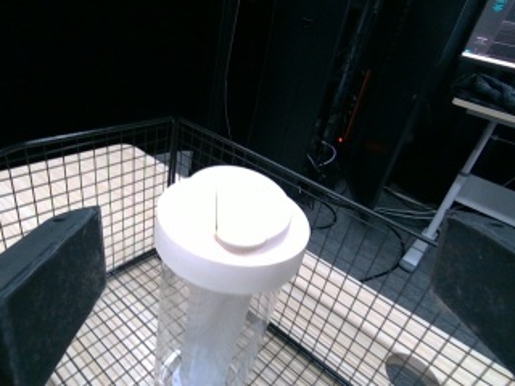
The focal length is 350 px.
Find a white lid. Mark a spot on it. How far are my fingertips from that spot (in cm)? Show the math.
Where the fingertips would meet: pixel (260, 213), depth ≈ 11.2 cm
White lid: pixel (232, 227), depth ≈ 16.4 cm
Forward = object depth − fingertip depth = 16.4 − 11.2 = 5.2 cm
Right of the fingertips ≈ -0.9 cm
Down from the fingertips ≈ 1.0 cm
Distance = √(forward² + right² + down²) = √(5.2² + (-0.9)² + 1.0²) = 5.4 cm
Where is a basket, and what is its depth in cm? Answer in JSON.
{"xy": [364, 330], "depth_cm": 36.3}
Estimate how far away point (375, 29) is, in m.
1.421
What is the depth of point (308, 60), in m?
1.468
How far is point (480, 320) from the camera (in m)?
0.077
